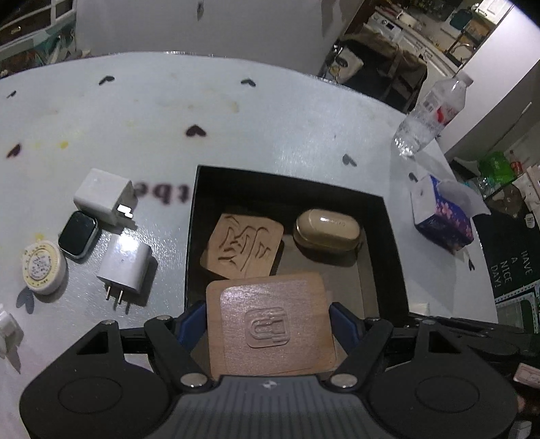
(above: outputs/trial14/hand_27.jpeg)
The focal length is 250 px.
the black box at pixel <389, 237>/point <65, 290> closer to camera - point <65, 290>
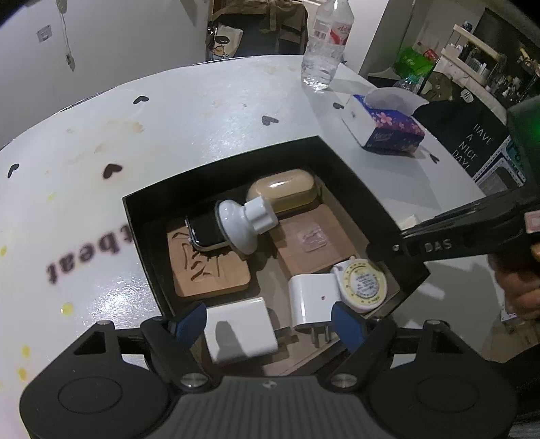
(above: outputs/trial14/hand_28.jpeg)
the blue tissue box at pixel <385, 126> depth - 32.6 cm
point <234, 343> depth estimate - 16.2 cm
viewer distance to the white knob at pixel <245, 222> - 20.0 cm
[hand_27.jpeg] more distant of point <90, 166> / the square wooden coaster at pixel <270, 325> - point <90, 166>
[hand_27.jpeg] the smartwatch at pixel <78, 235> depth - 19.4 cm
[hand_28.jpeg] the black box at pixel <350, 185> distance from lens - 23.6 cm
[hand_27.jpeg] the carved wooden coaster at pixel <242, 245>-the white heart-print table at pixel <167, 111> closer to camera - the carved wooden coaster
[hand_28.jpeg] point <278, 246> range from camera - 22.7 cm
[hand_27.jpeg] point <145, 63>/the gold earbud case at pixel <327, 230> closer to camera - the gold earbud case at pixel <327, 230>
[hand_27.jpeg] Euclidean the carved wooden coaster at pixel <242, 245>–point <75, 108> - 34.1 cm
